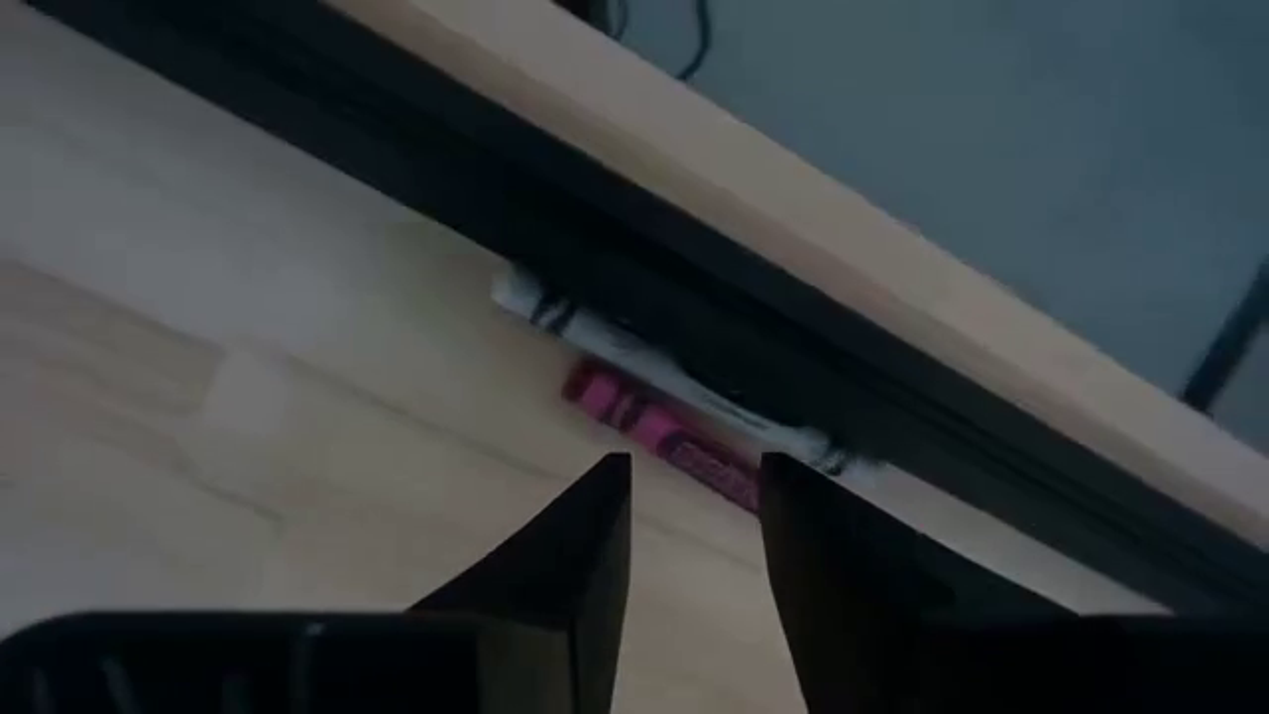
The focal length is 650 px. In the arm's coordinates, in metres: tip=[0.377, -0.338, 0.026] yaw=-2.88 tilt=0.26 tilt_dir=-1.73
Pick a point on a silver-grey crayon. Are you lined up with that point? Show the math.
Silver-grey crayon: pixel (655, 367)
Where the gripper would land: (685, 443)
Error right in the picture: about -0.007 m
Error up in the picture: about 0.016 m
Picture right, in the arm's axes = (cos(yaw), sin(yaw)) = (cos(-2.88), sin(-2.88)) = (-0.966, -0.259)
Picture up, in the arm's axes = (-sin(yaw), cos(yaw)) = (0.259, -0.966)
Move = error right * picture right + error up * picture up = -0.007 * (-0.966, -0.259) + 0.016 * (0.259, -0.966) = (0.011, -0.014) m
Goal = tip + move = (0.377, -0.338) + (0.011, -0.014) = (0.388, -0.352) m
Length of the move = sqrt(0.011^2 + (-0.014)^2) = 0.018 m
Lined up (within 0.02 m)? 0.018 < 0.02, so yes
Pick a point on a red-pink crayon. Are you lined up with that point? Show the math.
Red-pink crayon: pixel (665, 429)
Where the gripper would land: (685, 443)
Error right in the picture: about -0.004 m
Error up in the picture: about 0.003 m
Picture right, in the arm's axes = (cos(yaw), sin(yaw)) = (cos(-2.88), sin(-2.88)) = (-0.966, -0.259)
Picture up, in the arm's axes = (-sin(yaw), cos(yaw)) = (0.259, -0.966)
Move = error right * picture right + error up * picture up = -0.004 * (-0.966, -0.259) + 0.003 * (0.259, -0.966) = (0.005, -0.002) m
Goal = tip + move = (0.377, -0.338) + (0.005, -0.002) = (0.382, -0.340) m
Length of the move = sqrt(0.005^2 + (-0.002)^2) = 0.005 m
Lined up (within 0.02 m)? 0.005 < 0.02, so yes
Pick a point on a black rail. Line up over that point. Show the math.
Black rail: pixel (593, 219)
Where the gripper would land: (685, 443)
Error right in the picture: about -0.019 m
Error up in the picture: about 0.042 m
Picture right, in the arm's axes = (cos(yaw), sin(yaw)) = (cos(-2.88), sin(-2.88)) = (-0.966, -0.259)
Picture up, in the arm's axes = (-sin(yaw), cos(yaw)) = (0.259, -0.966)
Move = error right * picture right + error up * picture up = -0.019 * (-0.966, -0.259) + 0.042 * (0.259, -0.966) = (0.029, -0.036) m
Goal = tip + move = (0.377, -0.338) + (0.029, -0.036) = (0.406, -0.374) m
Length of the move = sqrt(0.029^2 + (-0.036)^2) = 0.046 m
Already lined up (within 0.02 m)? 0.046 >= 0.02, so no
